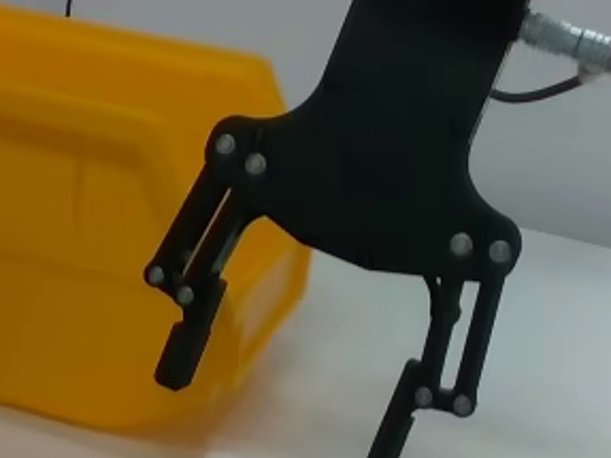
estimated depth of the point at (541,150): 846 mm
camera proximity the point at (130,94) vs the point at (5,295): the point at (5,295)
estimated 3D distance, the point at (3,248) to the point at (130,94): 128 mm
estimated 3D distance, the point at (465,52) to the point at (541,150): 542 mm
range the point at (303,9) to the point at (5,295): 449 mm
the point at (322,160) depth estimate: 322 mm
